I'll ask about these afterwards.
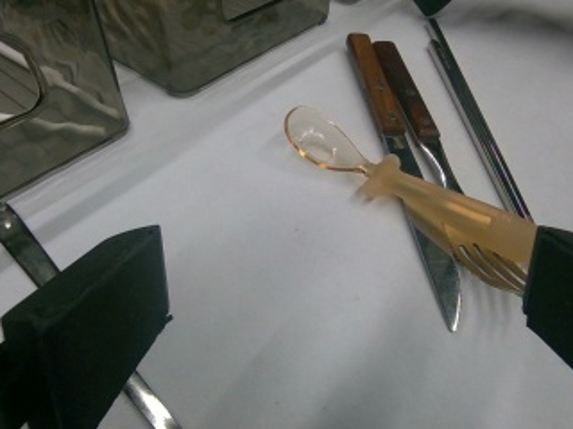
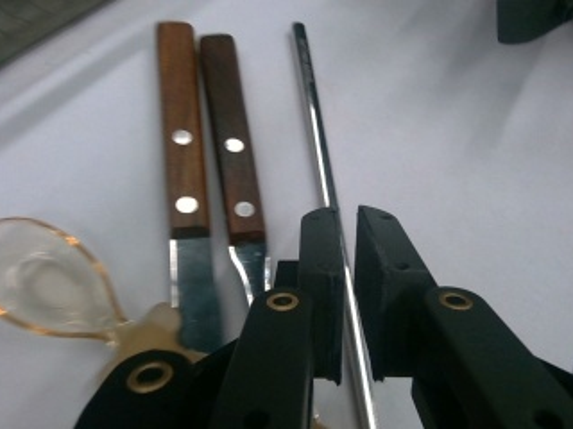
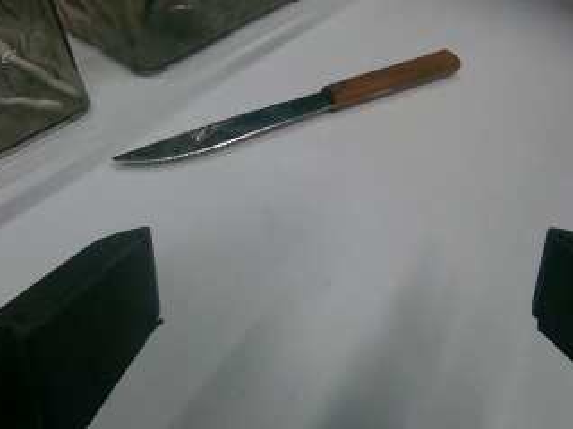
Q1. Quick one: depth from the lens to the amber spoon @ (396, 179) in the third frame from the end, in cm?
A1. 17.7

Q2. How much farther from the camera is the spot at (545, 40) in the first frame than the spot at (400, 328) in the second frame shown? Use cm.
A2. 23.3

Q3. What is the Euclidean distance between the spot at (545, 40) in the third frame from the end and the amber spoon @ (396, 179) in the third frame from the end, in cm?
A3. 24.7

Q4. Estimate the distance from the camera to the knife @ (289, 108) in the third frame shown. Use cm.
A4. 20.1

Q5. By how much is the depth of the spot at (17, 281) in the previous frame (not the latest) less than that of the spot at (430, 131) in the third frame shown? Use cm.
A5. 8.1

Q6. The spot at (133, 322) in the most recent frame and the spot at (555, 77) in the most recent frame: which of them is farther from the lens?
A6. spot at (555, 77) in the most recent frame

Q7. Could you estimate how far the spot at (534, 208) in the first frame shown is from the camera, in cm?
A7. 18.8

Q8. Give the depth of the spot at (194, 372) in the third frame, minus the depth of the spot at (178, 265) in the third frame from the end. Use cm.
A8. -3.1

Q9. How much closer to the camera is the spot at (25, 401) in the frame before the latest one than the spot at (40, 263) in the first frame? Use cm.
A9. 4.1

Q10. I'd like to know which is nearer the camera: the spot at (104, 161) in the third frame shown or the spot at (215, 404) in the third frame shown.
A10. spot at (215, 404) in the third frame shown

